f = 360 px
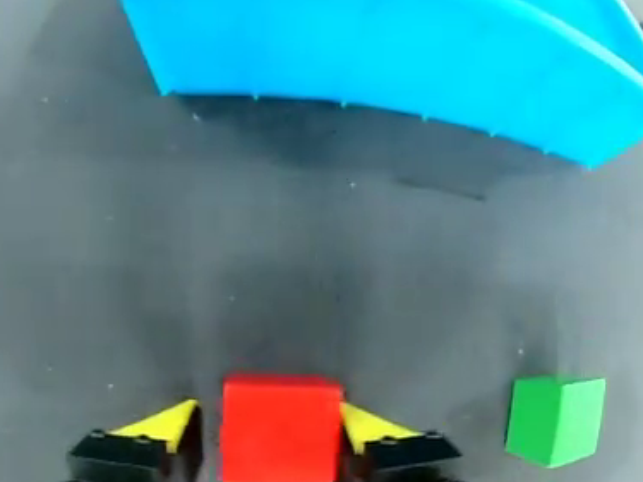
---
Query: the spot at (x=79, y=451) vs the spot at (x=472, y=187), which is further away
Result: spot at (x=472, y=187)
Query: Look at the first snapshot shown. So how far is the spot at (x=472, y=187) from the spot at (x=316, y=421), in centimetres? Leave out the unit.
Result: 10.7
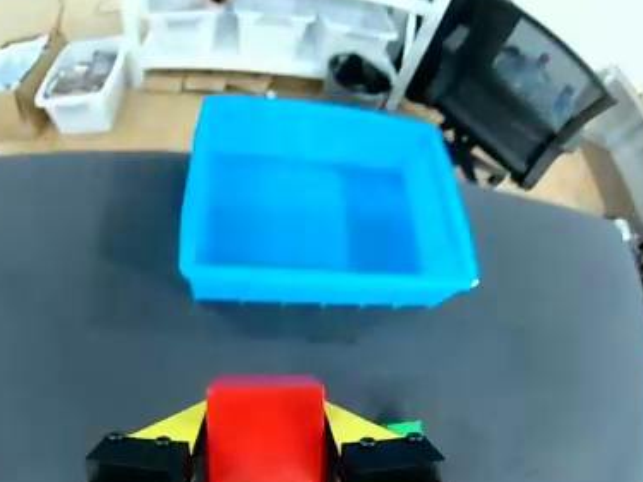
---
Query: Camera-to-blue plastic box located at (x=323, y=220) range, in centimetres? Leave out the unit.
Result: 34.4
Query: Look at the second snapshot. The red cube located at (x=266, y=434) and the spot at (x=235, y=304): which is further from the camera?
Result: spot at (x=235, y=304)
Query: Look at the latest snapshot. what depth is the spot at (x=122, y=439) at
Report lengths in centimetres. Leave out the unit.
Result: 7.2
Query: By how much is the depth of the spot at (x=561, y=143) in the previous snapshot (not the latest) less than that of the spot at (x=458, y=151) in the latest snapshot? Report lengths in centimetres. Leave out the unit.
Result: 125.2
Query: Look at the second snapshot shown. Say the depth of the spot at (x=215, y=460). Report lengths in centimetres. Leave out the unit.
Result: 8.6
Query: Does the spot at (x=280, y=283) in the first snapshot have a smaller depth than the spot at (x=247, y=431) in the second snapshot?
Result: no
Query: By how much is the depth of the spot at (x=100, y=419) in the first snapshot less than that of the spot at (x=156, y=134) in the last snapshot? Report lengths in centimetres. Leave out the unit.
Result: 114.1
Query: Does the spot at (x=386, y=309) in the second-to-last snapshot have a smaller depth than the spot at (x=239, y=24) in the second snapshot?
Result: yes
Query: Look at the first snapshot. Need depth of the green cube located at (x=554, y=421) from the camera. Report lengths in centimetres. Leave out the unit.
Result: 9.4
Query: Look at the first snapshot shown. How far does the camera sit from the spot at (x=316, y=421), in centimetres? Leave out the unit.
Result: 8.1
